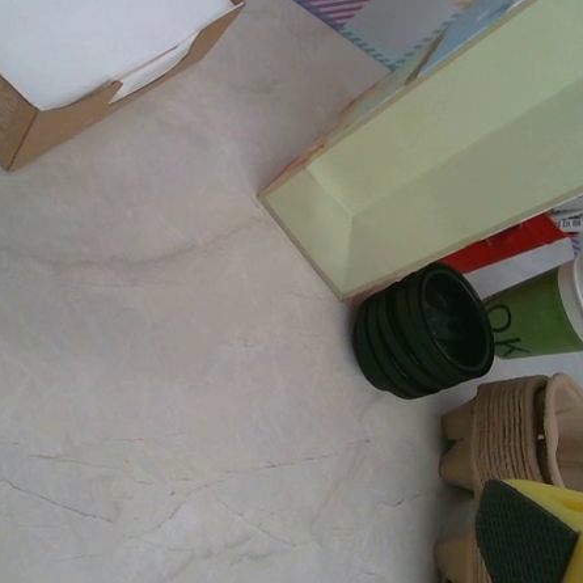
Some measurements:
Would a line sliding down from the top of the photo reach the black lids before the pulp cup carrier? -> yes
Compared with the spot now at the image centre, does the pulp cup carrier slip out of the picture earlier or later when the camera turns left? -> earlier
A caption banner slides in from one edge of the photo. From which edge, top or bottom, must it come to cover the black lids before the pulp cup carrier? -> top
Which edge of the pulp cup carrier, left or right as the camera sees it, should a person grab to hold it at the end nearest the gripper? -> left
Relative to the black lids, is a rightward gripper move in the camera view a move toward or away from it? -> toward
